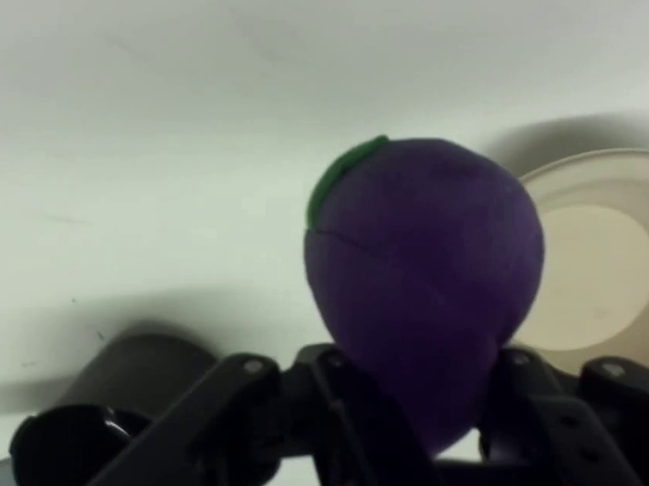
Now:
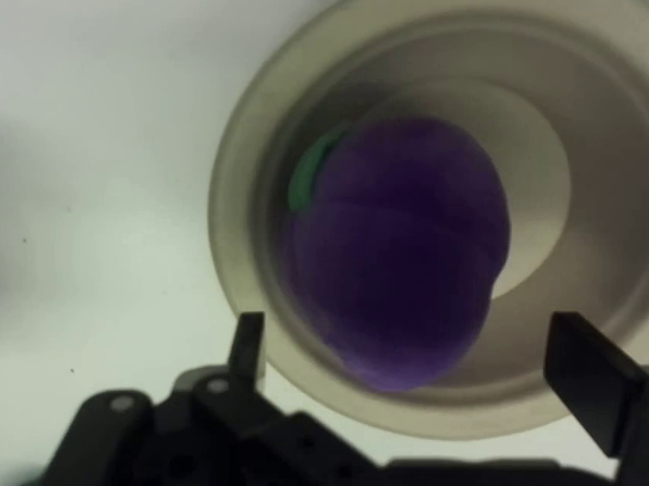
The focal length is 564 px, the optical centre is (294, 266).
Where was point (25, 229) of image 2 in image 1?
[280, 353]
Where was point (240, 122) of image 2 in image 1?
hidden
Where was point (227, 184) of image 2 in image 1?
hidden
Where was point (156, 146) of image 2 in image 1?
hidden
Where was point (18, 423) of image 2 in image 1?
out of view
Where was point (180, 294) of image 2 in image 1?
hidden
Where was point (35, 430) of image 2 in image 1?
out of view
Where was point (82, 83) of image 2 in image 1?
hidden
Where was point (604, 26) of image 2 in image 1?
out of view
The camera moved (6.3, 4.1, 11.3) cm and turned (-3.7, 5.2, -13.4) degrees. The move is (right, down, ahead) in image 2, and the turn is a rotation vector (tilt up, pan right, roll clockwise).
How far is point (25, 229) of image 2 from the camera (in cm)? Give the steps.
In image 1: (280, 353)
Lens distortion: small
With the camera's turn undone = (280, 353) rotated by (3.7, -5.2, 13.4) degrees = (214, 305)
Shift in x = 214 - 25 = 189 px
Pixels from centre = 214 - 294 = -80 px
Depth = (focal length * move right - pixels from centre * move ahead) / shift = (564 * 6.3 - (-80) * 11.3) / 189 = (3553.2 - (-904)) / 189 = 4457.2 / 189 = 23.6 cm
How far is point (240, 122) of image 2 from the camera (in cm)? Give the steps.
In image 1: hidden, so can't triangulate
Estimated depth ~ 17.2 cm
